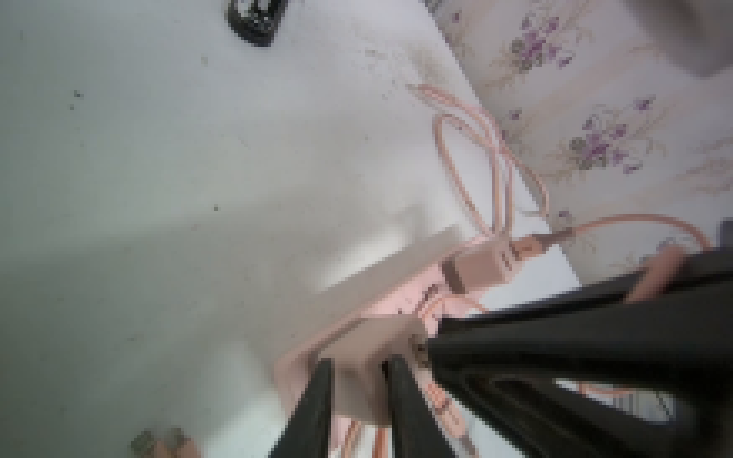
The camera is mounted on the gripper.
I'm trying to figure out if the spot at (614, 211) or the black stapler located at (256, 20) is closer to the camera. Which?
black stapler located at (256, 20)

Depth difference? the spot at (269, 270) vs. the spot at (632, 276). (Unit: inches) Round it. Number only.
3

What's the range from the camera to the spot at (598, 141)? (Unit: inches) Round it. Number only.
18

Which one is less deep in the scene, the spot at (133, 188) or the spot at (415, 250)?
spot at (133, 188)

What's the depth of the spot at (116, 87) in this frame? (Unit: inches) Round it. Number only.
6

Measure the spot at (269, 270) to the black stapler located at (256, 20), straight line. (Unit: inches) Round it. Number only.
8

